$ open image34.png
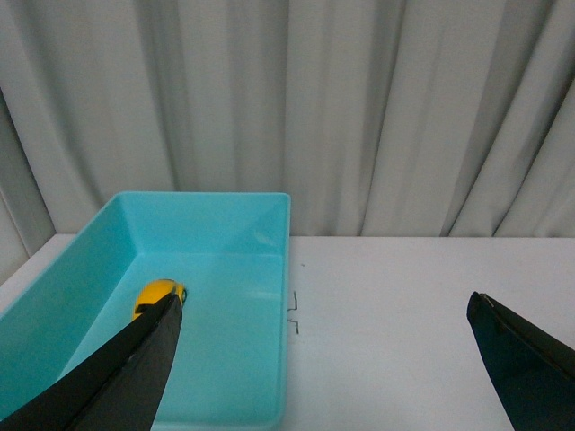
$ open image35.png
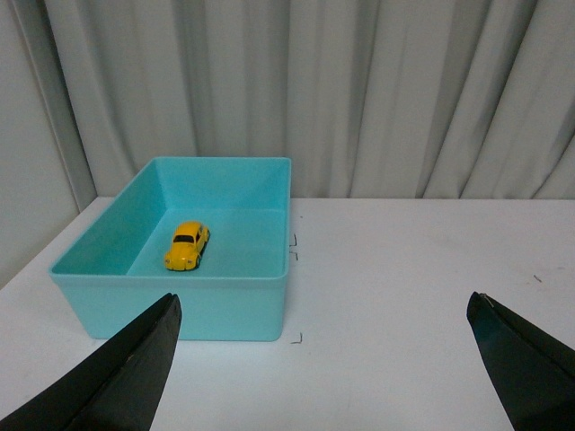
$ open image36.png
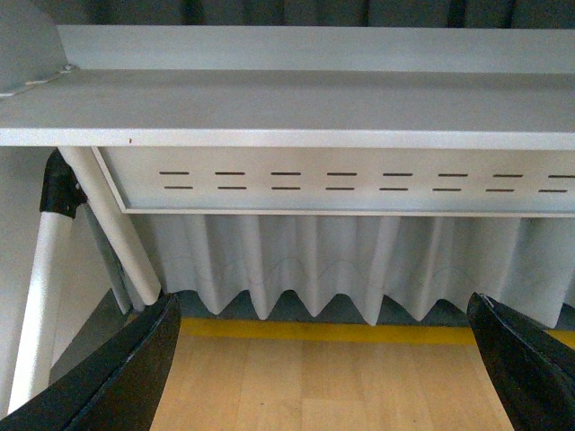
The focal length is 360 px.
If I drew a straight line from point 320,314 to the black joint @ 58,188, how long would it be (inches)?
about 22.3 inches
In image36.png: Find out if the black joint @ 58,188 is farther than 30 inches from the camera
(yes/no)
no
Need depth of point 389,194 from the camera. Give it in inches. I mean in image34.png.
about 21.1 inches
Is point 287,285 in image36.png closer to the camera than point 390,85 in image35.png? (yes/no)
no
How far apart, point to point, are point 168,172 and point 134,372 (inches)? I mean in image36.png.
about 20.1 inches
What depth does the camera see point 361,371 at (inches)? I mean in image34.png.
about 14.7 inches
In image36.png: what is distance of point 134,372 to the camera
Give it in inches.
about 3.0 inches
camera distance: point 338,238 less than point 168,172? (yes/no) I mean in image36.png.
no
